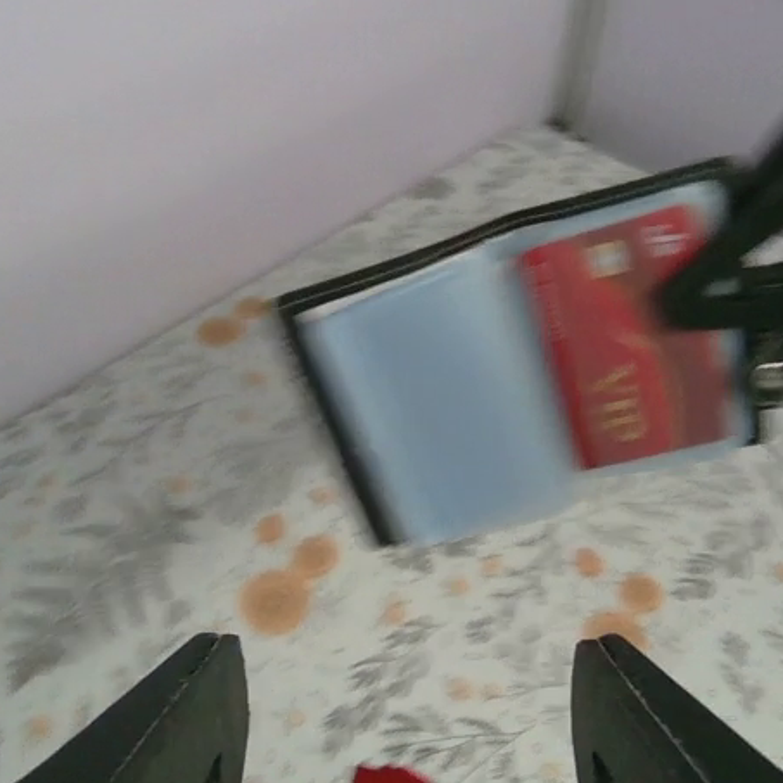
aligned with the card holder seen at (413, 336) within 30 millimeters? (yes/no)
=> yes
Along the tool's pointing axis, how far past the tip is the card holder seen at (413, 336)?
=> around 16.2 centimeters
